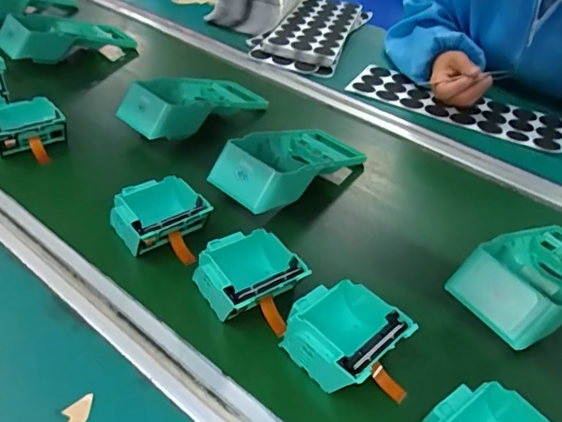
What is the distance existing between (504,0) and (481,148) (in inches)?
9.96

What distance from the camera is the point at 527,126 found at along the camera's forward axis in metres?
0.693

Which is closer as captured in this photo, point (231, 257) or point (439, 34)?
point (231, 257)

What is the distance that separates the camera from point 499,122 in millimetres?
684

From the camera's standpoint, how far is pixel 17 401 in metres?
0.331

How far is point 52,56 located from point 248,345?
56.5 cm

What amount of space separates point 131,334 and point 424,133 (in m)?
0.463

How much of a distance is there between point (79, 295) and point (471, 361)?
1.067 ft

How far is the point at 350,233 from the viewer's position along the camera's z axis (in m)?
0.515

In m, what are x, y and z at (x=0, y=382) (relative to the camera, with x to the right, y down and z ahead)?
(-0.194, 0.119, 0.340)

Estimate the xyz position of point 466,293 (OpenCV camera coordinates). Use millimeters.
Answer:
(154, 68, 407)

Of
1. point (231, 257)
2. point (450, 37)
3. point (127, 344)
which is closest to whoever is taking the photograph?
point (127, 344)

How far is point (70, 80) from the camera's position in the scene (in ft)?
2.311

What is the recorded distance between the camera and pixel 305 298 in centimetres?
38.3

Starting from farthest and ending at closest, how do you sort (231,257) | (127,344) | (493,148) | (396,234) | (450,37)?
(450,37), (493,148), (396,234), (231,257), (127,344)

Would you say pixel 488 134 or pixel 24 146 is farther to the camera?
pixel 488 134

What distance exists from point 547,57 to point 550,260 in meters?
0.405

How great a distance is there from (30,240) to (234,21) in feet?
1.930

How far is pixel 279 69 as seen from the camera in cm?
77.5

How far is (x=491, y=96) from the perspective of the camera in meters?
0.753

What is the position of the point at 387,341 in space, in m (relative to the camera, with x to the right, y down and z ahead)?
(0.077, 0.094, 0.356)

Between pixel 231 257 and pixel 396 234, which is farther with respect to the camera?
pixel 396 234

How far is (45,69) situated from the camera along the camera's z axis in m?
0.711
